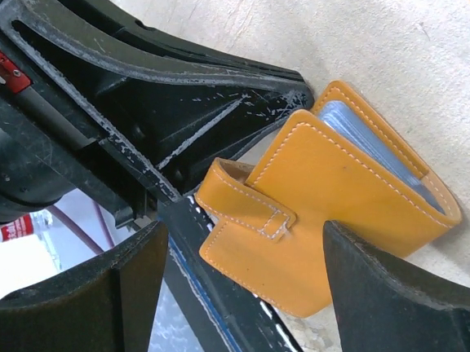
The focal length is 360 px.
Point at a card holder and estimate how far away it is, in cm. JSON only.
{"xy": [317, 181], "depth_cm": 13.9}
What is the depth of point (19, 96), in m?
0.119
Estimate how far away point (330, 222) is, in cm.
13.9
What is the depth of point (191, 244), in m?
0.302
